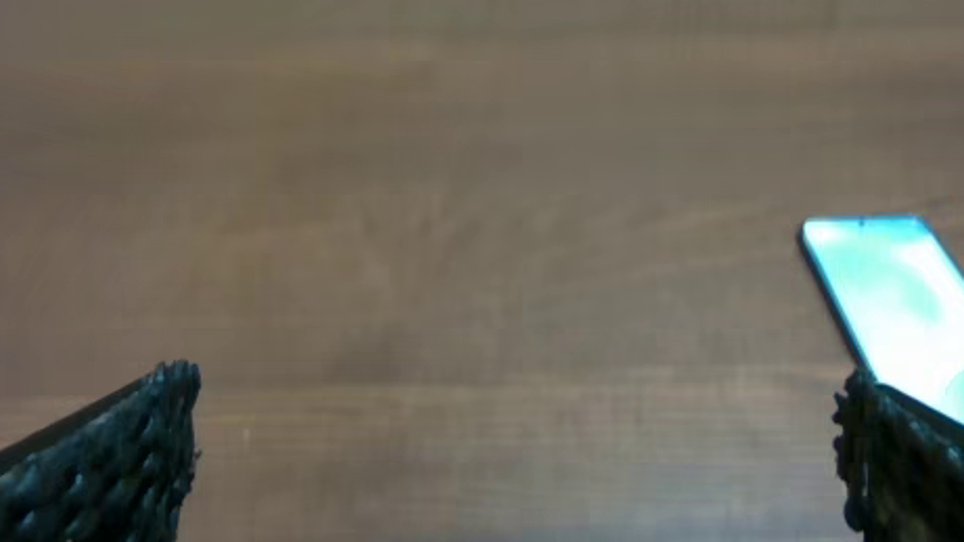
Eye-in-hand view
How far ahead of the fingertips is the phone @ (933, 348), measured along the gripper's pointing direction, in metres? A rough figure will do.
0.19
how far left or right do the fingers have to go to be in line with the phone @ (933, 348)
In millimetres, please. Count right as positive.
200
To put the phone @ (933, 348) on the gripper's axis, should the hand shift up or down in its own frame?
down
